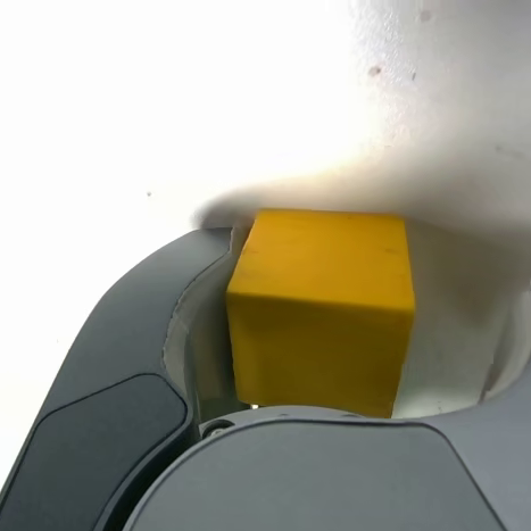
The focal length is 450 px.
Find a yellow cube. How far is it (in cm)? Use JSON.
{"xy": [321, 304], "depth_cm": 9.6}
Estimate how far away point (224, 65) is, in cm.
11.0
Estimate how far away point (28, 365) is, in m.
0.211
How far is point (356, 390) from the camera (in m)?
0.108
